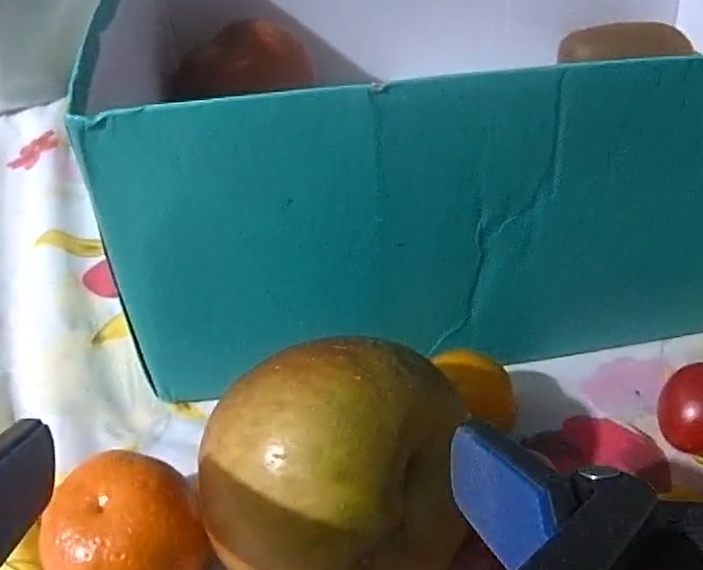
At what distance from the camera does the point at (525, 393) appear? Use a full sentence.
The point at (525, 393) is at a depth of 9.9in.
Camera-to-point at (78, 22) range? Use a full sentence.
The camera sees the point at (78, 22) at a depth of 16.1in.
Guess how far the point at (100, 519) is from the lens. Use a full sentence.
The distance from the camera to the point at (100, 519) is 7.3in.
